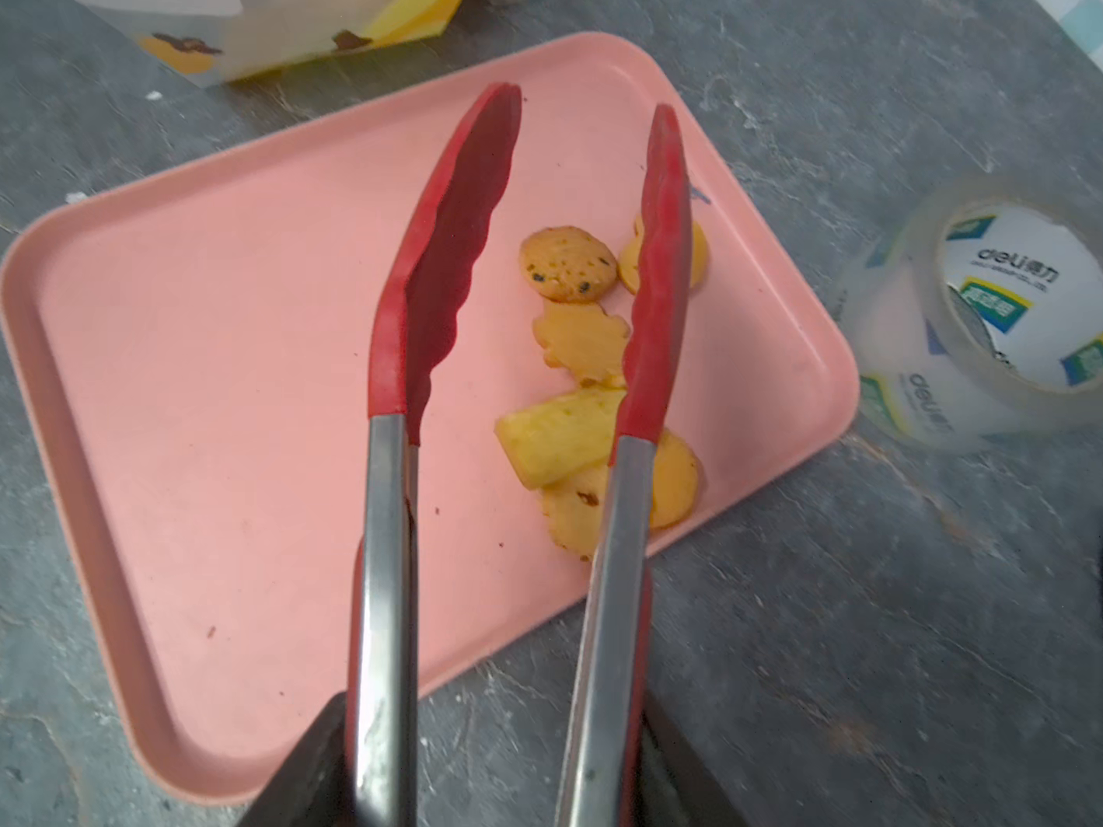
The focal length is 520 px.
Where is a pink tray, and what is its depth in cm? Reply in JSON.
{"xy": [186, 295], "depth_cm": 21.7}
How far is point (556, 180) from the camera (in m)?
0.252
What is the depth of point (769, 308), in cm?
24.5
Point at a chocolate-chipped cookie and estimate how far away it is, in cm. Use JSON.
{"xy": [570, 266], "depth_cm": 22.4}
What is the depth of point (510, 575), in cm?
19.9
